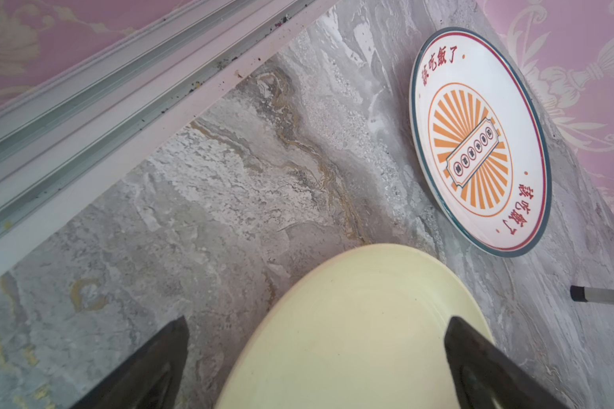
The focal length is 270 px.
which way in the cam pic up or down so the jaws face the cream plate near column 475, row 128
Answer:
up
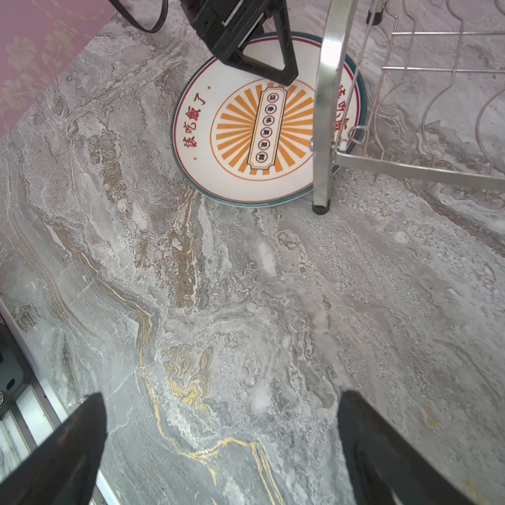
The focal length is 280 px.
which way in the cam pic up or down so the jaws face the white sunburst plate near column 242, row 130
Answer:
up
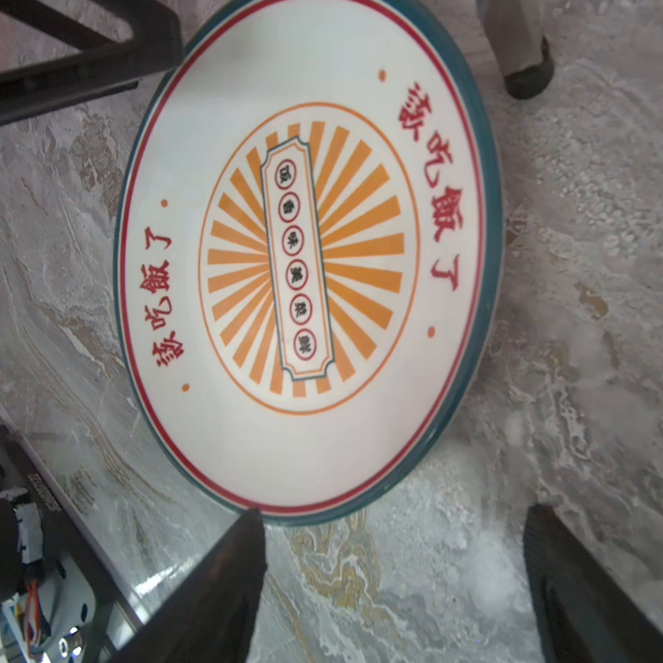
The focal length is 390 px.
which way in the cam pic up or down so the jaws face the plate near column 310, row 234
Answer:
up
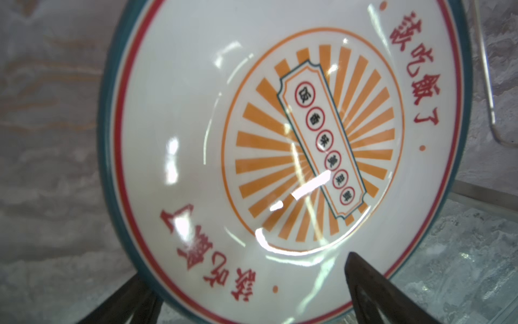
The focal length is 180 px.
which way in the cam pic up or down so the jaws face the cream plate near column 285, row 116
Answer:
up
